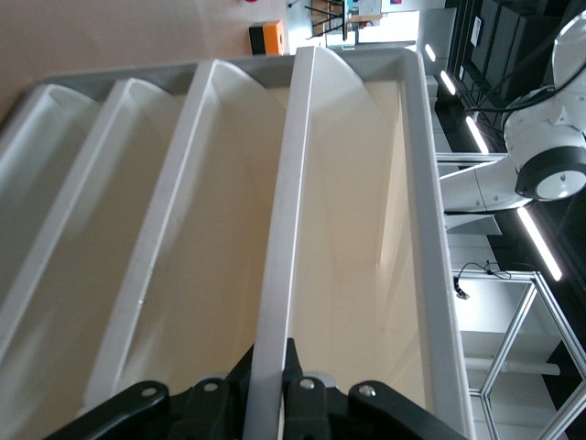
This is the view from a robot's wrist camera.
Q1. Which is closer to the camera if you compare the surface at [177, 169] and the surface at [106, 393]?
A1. surface at [106, 393]

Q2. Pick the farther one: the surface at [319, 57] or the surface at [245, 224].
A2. surface at [245, 224]

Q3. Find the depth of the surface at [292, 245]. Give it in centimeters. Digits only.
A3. 15.6

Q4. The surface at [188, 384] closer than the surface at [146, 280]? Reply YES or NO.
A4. NO

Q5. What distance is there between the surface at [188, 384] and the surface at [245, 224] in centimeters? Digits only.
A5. 11.9

